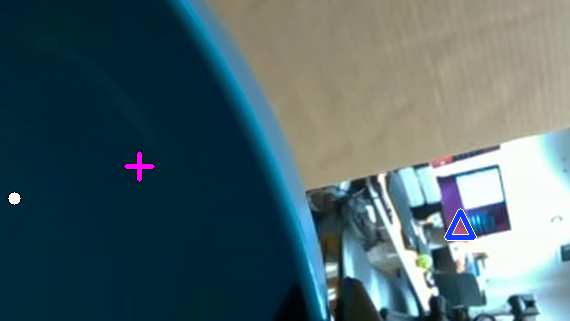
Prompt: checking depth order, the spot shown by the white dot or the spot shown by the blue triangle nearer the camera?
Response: The spot shown by the white dot

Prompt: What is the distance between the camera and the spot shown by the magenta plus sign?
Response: 4.9 in

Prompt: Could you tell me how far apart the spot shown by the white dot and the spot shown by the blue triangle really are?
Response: 133.3 in

